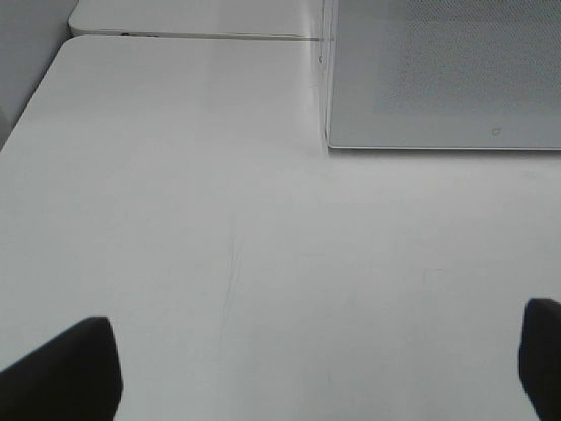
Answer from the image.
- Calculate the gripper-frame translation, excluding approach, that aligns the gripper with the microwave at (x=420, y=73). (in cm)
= 9.8 right, 3.5 up
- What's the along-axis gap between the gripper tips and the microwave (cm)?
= 38.9
